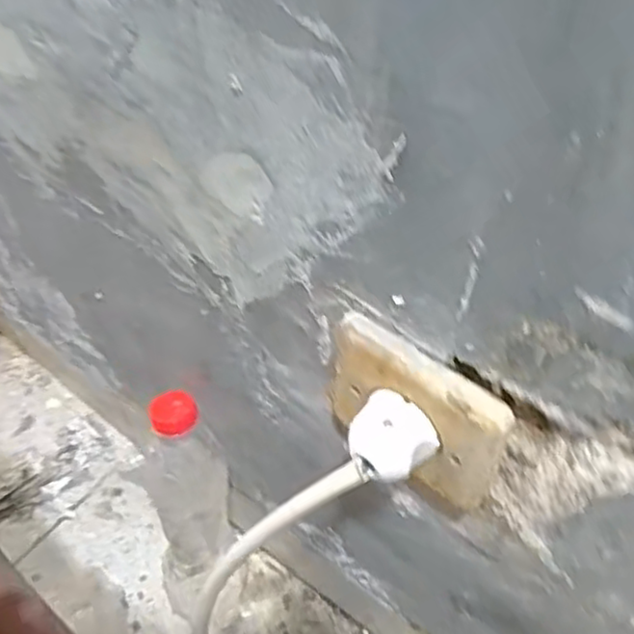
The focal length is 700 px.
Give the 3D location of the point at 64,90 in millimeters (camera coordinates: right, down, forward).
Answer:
(-130, -116, 346)

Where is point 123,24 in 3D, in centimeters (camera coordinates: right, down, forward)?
(-7.8, -11.8, 27.2)

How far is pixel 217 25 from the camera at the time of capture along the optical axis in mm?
237

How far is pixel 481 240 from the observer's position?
230mm

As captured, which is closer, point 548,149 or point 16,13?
point 548,149

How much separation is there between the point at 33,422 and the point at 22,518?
101 millimetres

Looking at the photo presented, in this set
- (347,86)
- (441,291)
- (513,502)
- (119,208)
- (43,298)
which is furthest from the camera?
(43,298)

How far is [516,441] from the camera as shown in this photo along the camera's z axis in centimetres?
29.8

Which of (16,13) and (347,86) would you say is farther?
(16,13)

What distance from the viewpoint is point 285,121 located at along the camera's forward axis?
25.2cm

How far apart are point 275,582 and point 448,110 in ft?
1.682

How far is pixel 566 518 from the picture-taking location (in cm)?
30.4

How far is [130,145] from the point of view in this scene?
1.103 feet

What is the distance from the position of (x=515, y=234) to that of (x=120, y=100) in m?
0.195

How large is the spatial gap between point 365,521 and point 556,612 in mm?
115

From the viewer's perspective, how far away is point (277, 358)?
0.378 meters

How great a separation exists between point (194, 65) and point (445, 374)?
0.507 feet

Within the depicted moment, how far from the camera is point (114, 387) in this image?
0.618 metres

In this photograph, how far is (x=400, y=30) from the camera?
0.194 metres

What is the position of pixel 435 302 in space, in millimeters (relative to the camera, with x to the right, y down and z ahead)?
(45, -6, 267)

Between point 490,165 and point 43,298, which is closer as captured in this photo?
point 490,165

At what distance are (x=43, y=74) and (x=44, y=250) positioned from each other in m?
0.179

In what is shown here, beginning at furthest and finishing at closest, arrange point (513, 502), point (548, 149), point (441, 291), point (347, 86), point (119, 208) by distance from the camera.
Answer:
point (119, 208)
point (513, 502)
point (441, 291)
point (347, 86)
point (548, 149)
